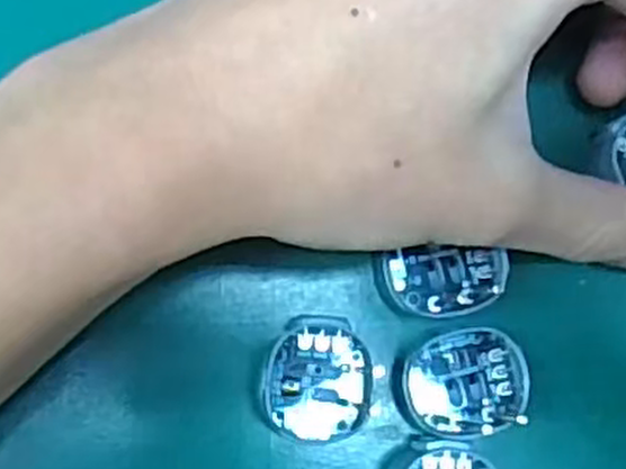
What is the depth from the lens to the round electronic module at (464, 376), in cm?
20.5
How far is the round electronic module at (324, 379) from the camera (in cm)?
20.1
